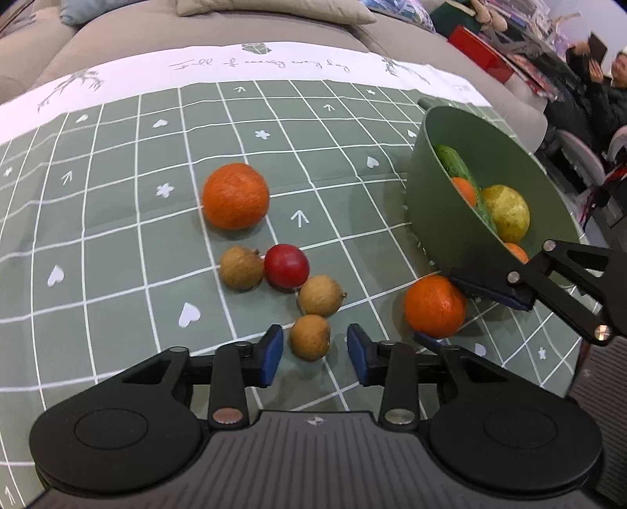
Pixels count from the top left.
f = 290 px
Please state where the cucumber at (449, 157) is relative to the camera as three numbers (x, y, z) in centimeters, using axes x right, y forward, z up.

(12.2, 23.5, 9.4)

